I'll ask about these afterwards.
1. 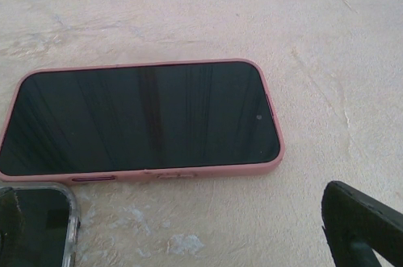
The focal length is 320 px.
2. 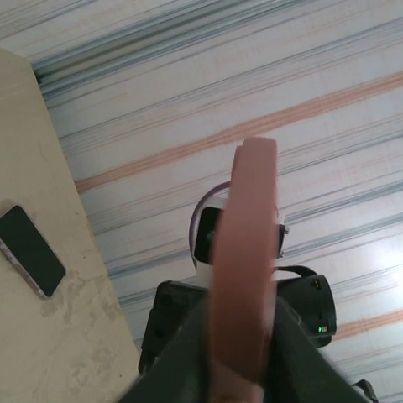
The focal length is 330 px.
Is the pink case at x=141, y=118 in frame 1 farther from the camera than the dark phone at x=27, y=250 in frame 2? no
